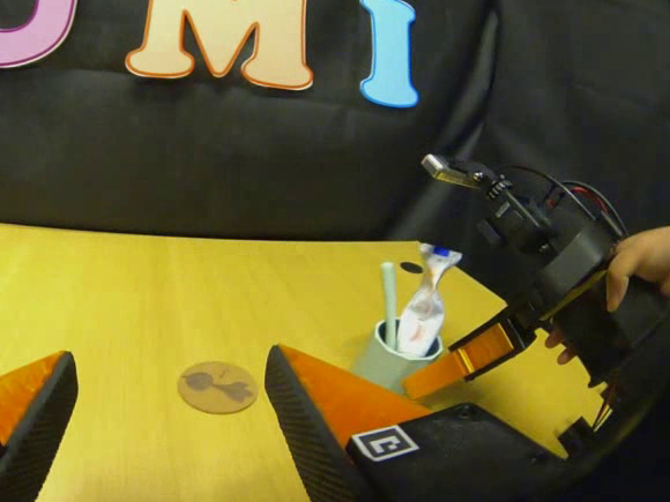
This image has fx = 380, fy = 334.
Between the cup at (386, 362) and the surface at (117, 87), the greater distance from the camera belongs to the surface at (117, 87).
Between the surface at (83, 218) and the coaster at (218, 387), the greater distance from the camera belongs to the surface at (83, 218).
Between the surface at (14, 51) and the surface at (462, 88), the greater distance from the camera belongs to the surface at (462, 88).
Between the surface at (313, 371) and the surface at (205, 68), the greater distance from the camera belongs to the surface at (205, 68).
